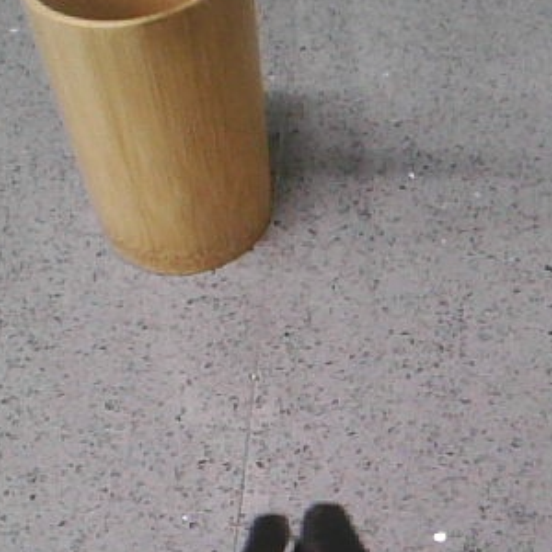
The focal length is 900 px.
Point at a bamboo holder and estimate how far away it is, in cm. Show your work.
Location: (149, 67)
Opposite edges: (58, 99), (259, 80)
Apparent size = √((259 - 58)² + (99 - 80)²) = 202 px
Physical size ≈ 7.5 cm
Depth = focal length × physical size / apparent size = 900 × 7.5 / 202 = 33.4 cm
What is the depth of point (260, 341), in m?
0.373
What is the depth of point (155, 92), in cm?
31.3
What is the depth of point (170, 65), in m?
0.306
